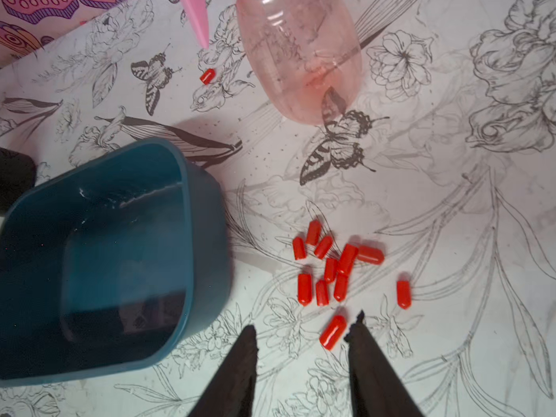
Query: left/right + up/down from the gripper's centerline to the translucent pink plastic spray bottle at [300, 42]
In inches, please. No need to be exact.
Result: Shift 0 in left and 4 in up.
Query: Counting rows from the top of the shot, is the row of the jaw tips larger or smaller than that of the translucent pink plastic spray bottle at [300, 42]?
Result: The row number is larger for the jaw tips.
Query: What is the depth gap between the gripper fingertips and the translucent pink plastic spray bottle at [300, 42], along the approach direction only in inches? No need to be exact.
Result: Roughly 5 in ahead of the tips.
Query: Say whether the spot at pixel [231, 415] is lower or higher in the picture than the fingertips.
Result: In the picture, the spot at pixel [231, 415] appears lower than the fingertips.
